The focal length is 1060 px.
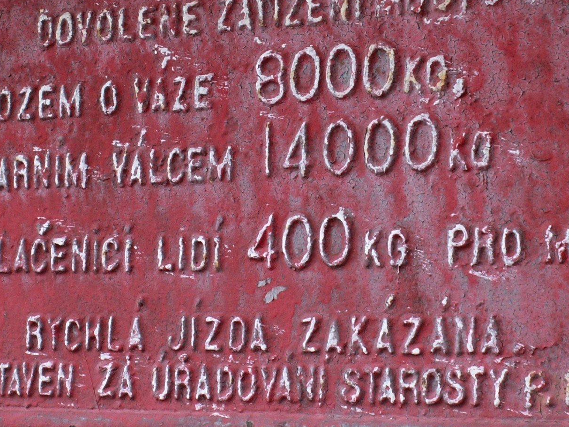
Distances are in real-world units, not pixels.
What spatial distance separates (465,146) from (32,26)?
2.82 feet

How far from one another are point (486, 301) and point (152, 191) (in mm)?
622

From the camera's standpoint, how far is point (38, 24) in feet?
6.54

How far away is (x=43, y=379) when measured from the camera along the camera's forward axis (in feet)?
6.34

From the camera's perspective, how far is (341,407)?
1723 millimetres

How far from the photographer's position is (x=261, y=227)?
1.81 m

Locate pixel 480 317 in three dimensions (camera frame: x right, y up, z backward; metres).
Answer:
(0.31, -0.16, -1.66)

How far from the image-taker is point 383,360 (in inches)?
67.5

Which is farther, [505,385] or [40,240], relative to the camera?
[40,240]

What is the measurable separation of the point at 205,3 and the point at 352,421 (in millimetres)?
769

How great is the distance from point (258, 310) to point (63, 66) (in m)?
0.59

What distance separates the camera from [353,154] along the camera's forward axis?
1.76 meters

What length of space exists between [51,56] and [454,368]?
3.08 ft

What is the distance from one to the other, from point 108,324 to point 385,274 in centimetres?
52

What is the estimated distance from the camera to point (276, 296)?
1.80 meters

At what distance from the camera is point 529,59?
165cm

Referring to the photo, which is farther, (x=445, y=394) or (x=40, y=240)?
(x=40, y=240)

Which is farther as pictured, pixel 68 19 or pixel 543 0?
pixel 68 19

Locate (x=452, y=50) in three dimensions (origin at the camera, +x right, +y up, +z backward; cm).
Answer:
(27, 26, -171)

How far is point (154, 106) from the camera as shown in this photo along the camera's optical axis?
6.22ft

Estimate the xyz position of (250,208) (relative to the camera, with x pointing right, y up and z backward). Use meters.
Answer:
(-0.06, 0.01, -1.83)
